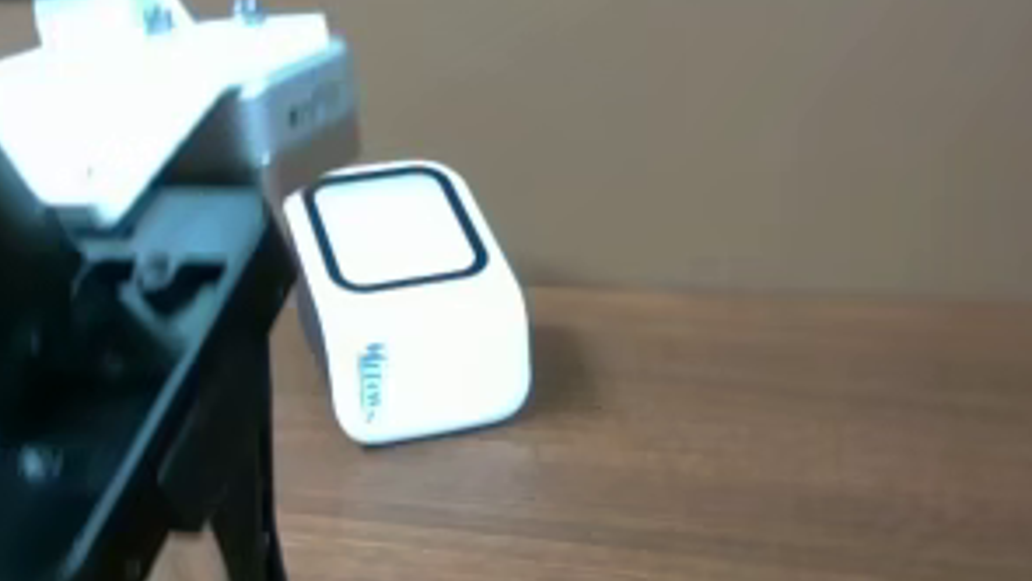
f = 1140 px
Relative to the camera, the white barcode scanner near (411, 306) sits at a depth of 19.0 in.
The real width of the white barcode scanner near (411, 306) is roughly 3.6 in.
